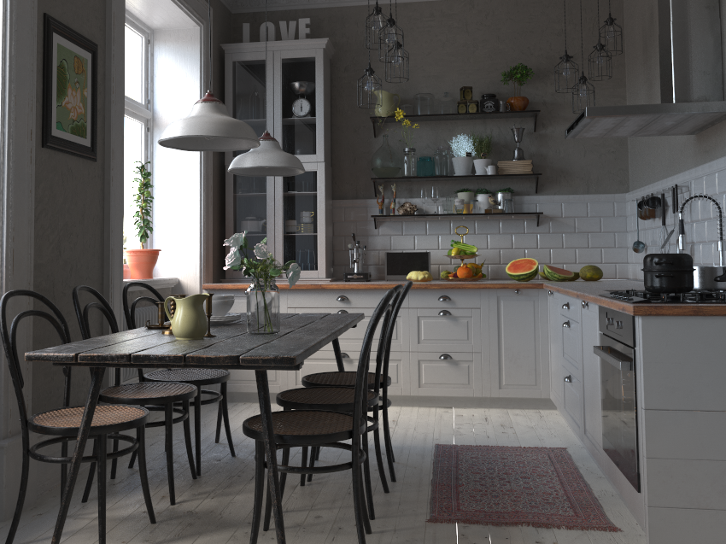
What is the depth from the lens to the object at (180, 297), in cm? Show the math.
Edge pixels: (180, 294), (179, 337)
True size across the line of sight ≈ 17.3 cm
Size in pixels = √((180 - 179)² + (337 - 294)²) = 43 px
Focal length ≈ 760 px
Distance = focal length × true size / size in pixels = 760 × 17.3 / 43 = 305.8 cm
